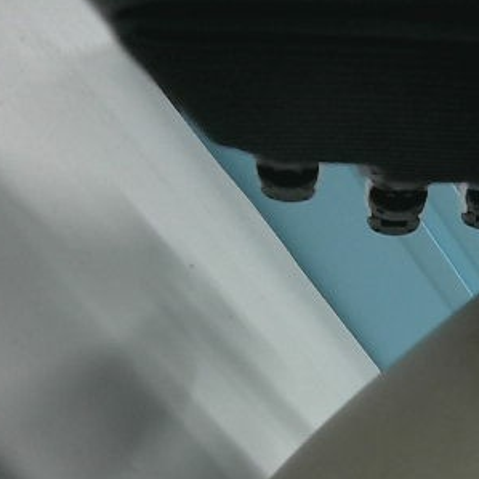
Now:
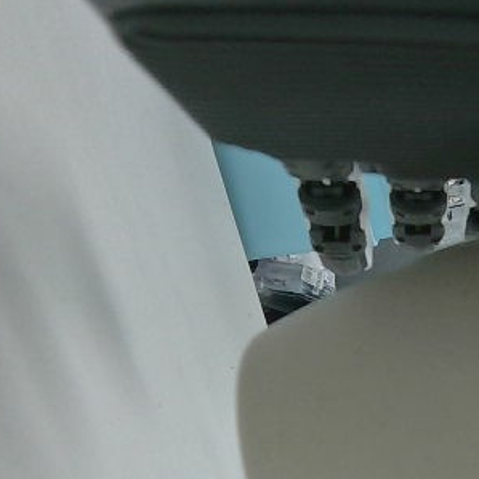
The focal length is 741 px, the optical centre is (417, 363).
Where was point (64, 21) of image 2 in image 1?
[278, 316]
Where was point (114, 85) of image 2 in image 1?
[311, 337]
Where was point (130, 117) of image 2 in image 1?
[327, 353]
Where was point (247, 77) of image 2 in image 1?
on the gripper
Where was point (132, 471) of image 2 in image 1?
out of view
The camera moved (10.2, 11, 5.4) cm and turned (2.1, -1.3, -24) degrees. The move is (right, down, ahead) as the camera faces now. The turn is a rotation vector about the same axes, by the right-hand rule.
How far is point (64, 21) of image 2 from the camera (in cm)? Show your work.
In image 1: (278, 316)
Lens distortion: small
With the camera's turn undone = (278, 316) rotated by (-2.1, 1.3, 24) degrees = (321, 294)
Parallax in y = 294 - 21 = 273 px
Pixels from centre = 294 - 363 = -69 px
Depth = (focal length * move down - pixels from centre * move ahead) / parallax = (741 * 11 - (-69) * 5.4) / 273 = (8151 - (-372.6)) / 273 = 8523.6 / 273 = 31.2 cm
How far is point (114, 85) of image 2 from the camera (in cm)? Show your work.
In image 1: (311, 337)
Lens distortion: small
With the camera's turn undone = (311, 337) rotated by (-2.1, 1.3, 24) degrees = (342, 326)
Parallax in y = 326 - 85 = 241 px
Pixels from centre = 326 - 363 = -37 px
Depth = (focal length * move down - pixels from centre * move ahead) / parallax = (741 * 11 - (-37) * 5.4) / 241 = (8151 - (-199.8)) / 241 = 8350.8 / 241 = 34.7 cm
